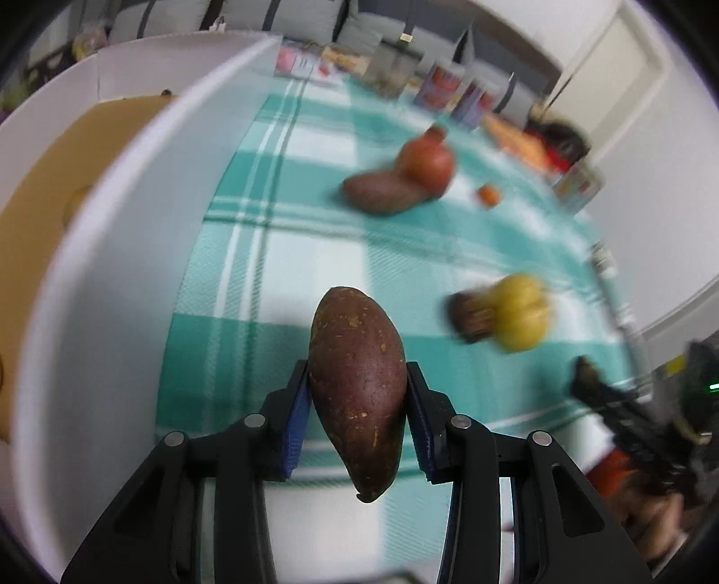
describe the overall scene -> A black two-jaw gripper holds a reddish-brown sweet potato over a table with a green and white plaid cloth. Other produce is spread across the table, with cans and a jar toward the far end. A white-walled box with a tan bottom is on the left, and another dark gripper shows at the right edge.
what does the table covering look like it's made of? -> It looks like woven fabric.
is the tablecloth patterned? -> Yes, it's checked.
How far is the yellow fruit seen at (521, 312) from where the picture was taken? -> 19.5cm
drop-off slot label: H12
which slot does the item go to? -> Slot H12
